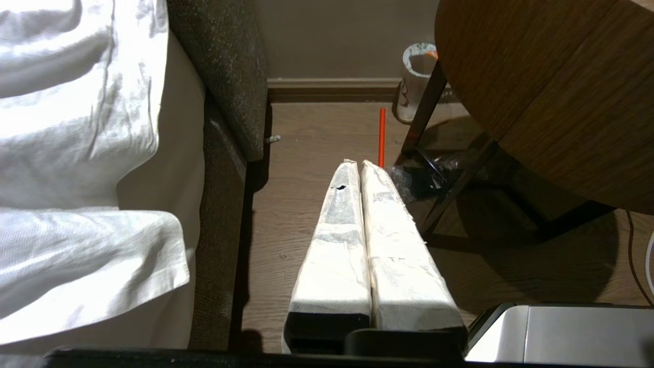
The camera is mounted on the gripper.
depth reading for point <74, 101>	19.9 centimeters
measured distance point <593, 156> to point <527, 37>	10.8 centimeters
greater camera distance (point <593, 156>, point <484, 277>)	Point <484, 277>
